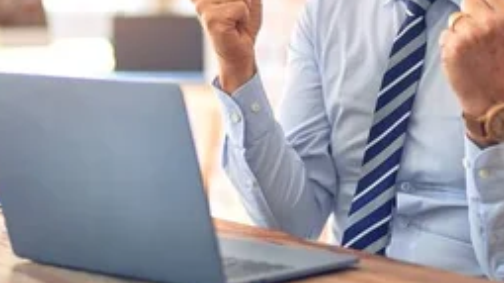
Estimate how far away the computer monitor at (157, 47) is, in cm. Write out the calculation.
Endpoints: (111, 41), (204, 43)
Physical span ≈ 28.7 cm
Span in the image = √((204 - 111)² + (43 - 41)²) = 93 px
Focal length ≈ 1410 px
Depth = focal length × physical span / span in the image = 1410 × 28.7 / 93 = 435.1 cm
